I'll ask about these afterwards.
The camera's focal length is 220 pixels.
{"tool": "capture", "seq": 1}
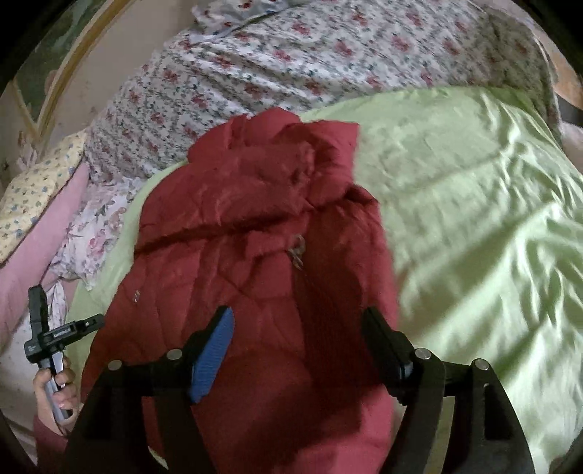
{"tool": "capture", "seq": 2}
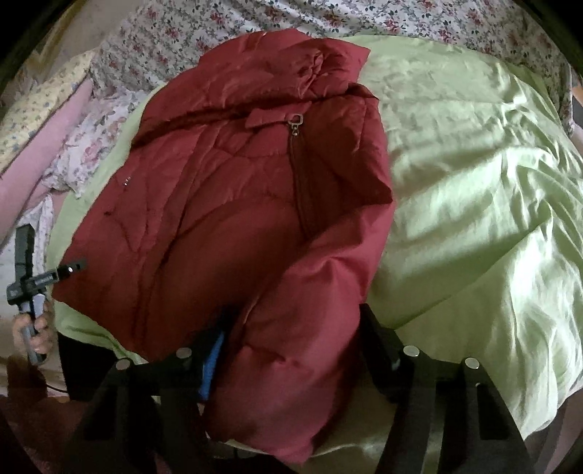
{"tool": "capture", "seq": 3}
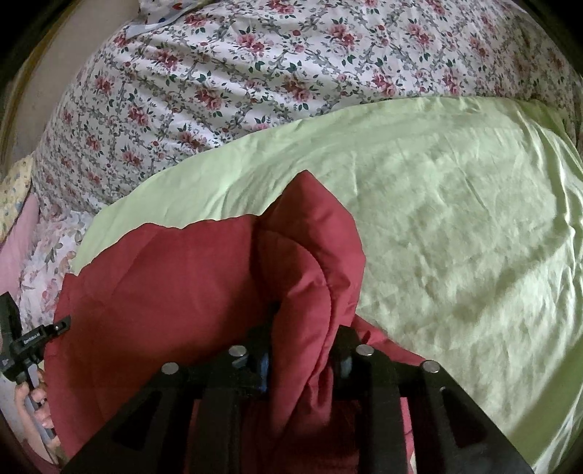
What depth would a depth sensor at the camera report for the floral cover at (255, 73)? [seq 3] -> I'd estimate 26.4 cm.
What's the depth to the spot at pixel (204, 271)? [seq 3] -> About 13.5 cm.
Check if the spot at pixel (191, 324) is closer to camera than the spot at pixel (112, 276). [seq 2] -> Yes
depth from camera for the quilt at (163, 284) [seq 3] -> It's 13.0 cm away.
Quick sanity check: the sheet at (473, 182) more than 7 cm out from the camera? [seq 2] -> Yes
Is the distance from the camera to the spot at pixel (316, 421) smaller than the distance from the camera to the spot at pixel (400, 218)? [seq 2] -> Yes
